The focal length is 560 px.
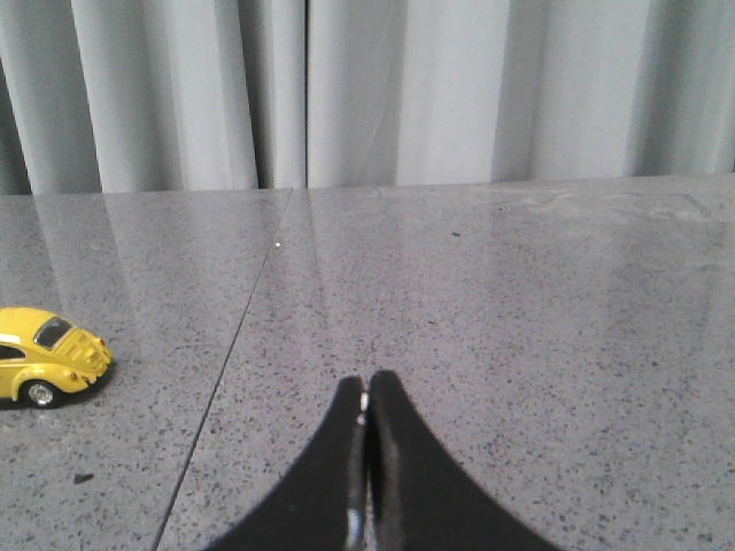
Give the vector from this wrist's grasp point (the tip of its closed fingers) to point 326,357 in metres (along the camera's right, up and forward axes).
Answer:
(-0.024, -0.023, 0.209)

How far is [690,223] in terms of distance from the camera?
532 millimetres

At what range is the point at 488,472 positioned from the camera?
0.778ft

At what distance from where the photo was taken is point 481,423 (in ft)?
0.875

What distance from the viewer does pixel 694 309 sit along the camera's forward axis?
1.213ft

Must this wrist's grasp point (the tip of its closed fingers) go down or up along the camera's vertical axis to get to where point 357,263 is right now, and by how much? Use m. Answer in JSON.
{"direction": "up", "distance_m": 0.031}

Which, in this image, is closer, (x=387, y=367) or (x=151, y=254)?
(x=387, y=367)

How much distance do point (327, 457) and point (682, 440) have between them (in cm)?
23.1

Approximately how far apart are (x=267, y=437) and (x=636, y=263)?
327 mm

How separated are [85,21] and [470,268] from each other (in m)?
0.514

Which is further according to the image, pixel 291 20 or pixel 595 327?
pixel 291 20

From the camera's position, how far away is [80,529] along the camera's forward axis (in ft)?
0.706

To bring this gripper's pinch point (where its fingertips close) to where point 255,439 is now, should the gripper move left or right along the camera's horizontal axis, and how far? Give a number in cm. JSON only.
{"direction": "left", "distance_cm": 5.3}

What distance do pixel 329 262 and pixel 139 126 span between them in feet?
1.215

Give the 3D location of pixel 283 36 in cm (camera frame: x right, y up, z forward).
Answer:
(-8.9, 24.8, 62.3)

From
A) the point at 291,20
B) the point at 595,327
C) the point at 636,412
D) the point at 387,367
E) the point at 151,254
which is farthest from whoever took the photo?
the point at 291,20

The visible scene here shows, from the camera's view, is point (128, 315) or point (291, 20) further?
point (291, 20)

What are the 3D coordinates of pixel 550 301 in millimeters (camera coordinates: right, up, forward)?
(127, -27, 386)

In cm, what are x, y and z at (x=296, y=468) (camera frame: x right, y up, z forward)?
(-0.9, -2.9, 7.9)

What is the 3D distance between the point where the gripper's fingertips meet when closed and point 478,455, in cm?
14.8

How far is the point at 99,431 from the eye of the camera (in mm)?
270

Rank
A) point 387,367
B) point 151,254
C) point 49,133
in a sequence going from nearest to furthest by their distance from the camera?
1. point 387,367
2. point 151,254
3. point 49,133

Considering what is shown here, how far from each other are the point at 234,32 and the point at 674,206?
50.6 centimetres

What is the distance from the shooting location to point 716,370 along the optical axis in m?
0.304

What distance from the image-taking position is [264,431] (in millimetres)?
266

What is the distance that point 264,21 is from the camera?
2.065 feet

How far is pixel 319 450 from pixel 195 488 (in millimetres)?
175
